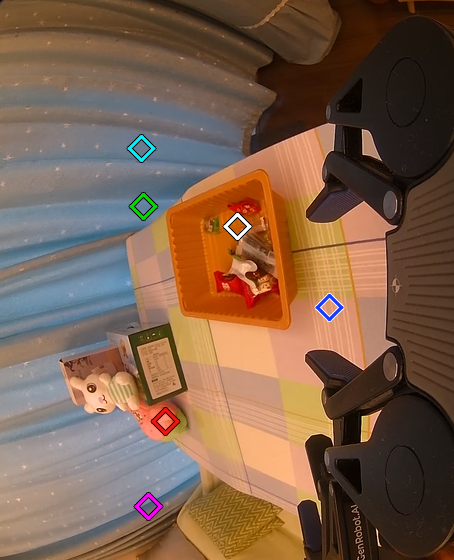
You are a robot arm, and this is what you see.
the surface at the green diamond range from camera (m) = 1.017
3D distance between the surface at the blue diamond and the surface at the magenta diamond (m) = 1.640
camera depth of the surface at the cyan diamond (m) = 0.932
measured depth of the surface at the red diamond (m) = 0.741
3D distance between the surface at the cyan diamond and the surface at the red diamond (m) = 0.950
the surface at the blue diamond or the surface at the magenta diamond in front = surface at the blue diamond
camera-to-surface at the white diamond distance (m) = 0.493
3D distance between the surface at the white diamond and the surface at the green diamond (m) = 0.656
